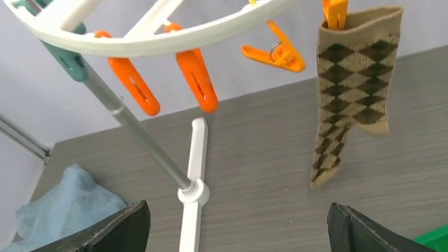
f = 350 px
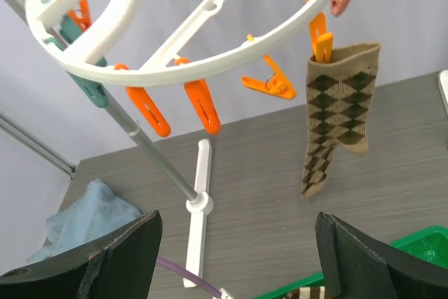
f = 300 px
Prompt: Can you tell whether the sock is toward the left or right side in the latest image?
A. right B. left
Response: A. right

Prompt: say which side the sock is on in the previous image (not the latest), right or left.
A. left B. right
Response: B. right

